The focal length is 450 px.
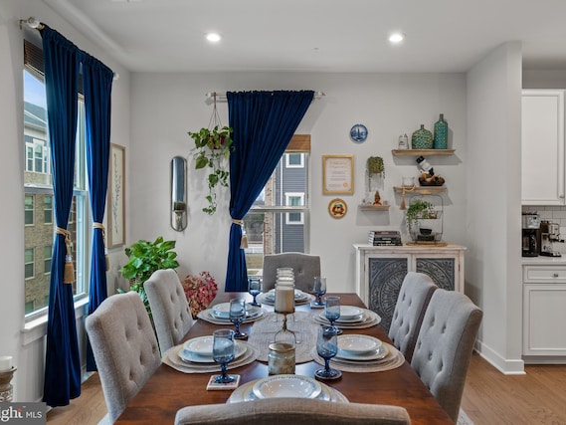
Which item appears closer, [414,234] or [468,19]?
[468,19]

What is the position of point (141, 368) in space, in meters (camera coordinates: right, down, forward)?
(-0.56, 0.62, 1.79)

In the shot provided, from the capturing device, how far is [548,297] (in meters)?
3.72

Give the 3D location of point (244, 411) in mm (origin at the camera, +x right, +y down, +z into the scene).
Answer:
(-75, 384, 869)

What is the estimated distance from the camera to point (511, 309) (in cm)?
365

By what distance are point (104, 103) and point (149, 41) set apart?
2.06 feet

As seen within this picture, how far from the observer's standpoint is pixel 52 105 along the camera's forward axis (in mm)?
2860

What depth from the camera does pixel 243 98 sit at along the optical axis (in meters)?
4.46

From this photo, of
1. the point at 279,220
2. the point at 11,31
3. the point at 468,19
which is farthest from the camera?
the point at 279,220

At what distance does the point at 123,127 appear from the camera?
442cm

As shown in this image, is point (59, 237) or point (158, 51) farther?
point (158, 51)

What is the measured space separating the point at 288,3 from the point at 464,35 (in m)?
1.50

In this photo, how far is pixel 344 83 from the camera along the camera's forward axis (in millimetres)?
4535

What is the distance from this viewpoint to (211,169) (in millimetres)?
4565

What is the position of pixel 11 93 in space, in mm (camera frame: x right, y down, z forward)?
(-1558, -685, 2627)

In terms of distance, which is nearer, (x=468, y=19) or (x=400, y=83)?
(x=468, y=19)

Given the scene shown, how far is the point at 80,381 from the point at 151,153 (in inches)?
90.1

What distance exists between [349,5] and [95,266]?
2689 mm

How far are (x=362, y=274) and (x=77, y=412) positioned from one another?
8.20 ft

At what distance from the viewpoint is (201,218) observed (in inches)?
180

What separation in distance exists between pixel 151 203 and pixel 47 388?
82.7 inches

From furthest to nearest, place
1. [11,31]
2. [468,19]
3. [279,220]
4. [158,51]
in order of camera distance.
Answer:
[279,220] > [158,51] > [468,19] > [11,31]

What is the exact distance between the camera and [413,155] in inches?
178
